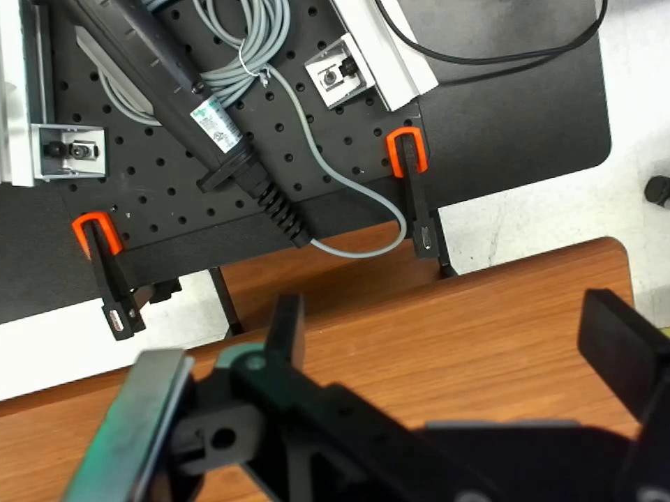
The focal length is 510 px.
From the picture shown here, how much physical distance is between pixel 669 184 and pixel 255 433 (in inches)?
46.24

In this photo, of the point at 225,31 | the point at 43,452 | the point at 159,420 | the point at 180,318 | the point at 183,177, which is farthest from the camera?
the point at 180,318

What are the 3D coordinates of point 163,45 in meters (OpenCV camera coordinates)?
(-0.121, -0.146, 0.369)

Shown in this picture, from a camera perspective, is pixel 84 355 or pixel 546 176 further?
pixel 84 355

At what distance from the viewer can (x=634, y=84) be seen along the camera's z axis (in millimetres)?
1027

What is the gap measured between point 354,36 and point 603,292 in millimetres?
293

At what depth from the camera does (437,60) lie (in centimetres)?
40.2

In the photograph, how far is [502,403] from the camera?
0.46 m

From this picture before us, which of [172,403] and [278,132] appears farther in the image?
[278,132]

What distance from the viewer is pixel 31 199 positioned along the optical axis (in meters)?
0.45

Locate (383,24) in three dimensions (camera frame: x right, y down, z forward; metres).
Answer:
(0.037, -0.170, 0.382)

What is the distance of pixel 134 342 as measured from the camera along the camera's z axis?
1.25 meters

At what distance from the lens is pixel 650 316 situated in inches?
45.37

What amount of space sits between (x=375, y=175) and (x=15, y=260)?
326 mm

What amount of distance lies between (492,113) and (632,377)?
322 millimetres

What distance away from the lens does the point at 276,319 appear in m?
0.14

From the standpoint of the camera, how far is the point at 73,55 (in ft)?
1.35

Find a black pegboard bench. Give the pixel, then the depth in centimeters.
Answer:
(331, 153), 42.1 centimeters
